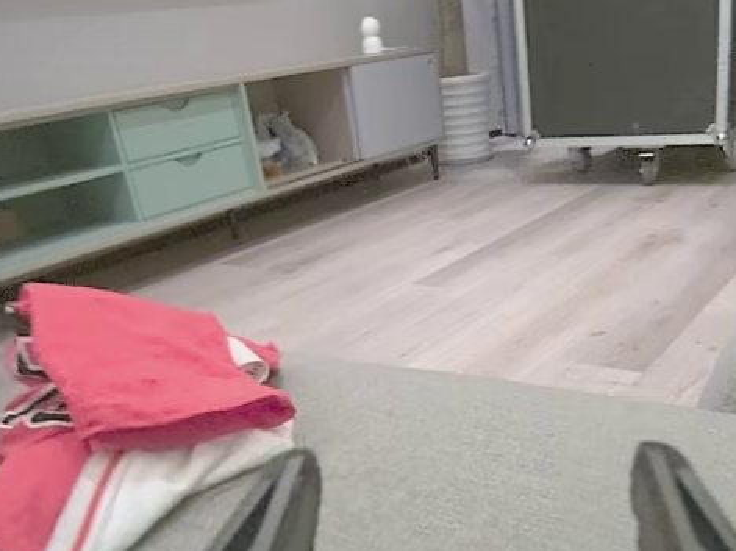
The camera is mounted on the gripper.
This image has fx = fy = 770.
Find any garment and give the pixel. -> (119, 426)
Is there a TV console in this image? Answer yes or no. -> yes
